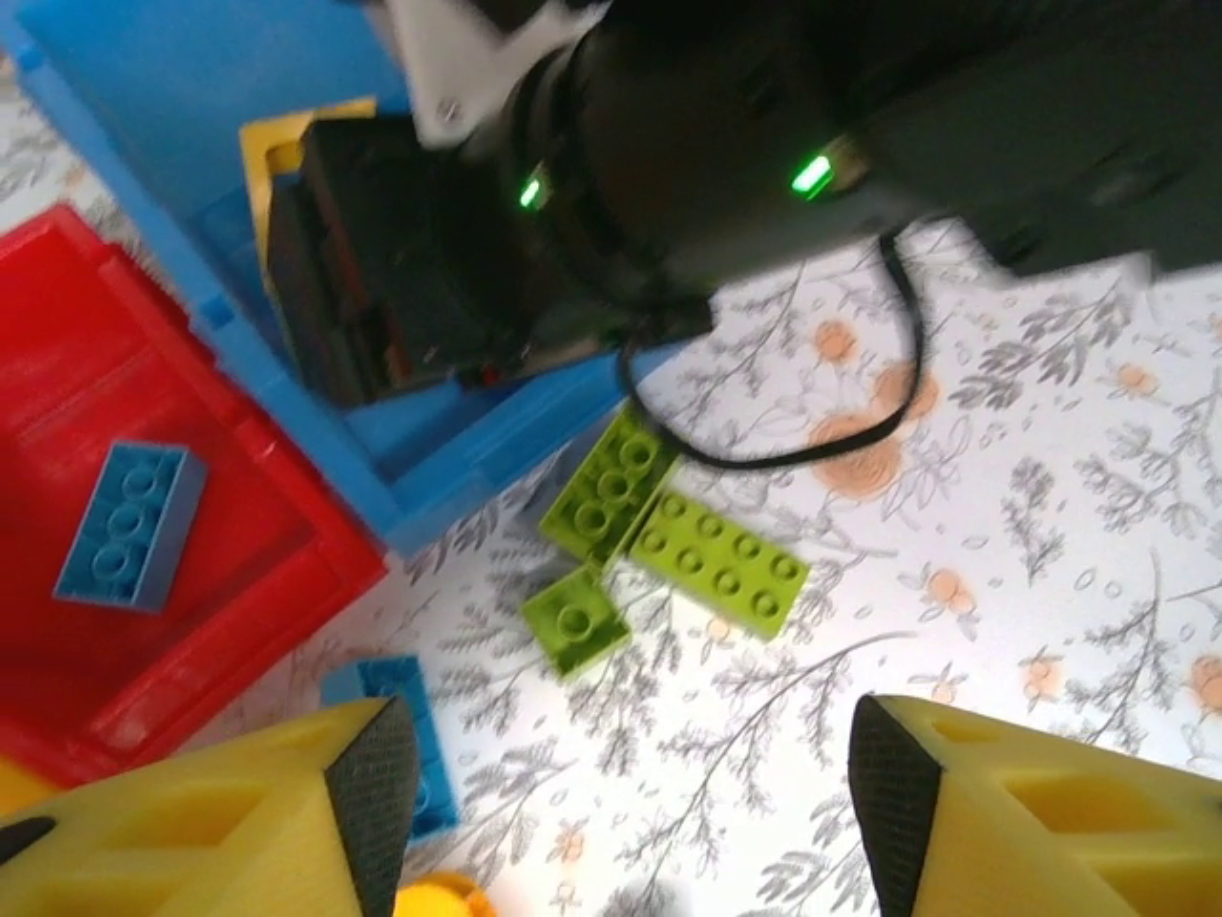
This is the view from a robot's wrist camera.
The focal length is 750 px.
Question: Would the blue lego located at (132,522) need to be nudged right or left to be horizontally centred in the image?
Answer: right

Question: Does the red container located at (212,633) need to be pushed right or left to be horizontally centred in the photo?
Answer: right

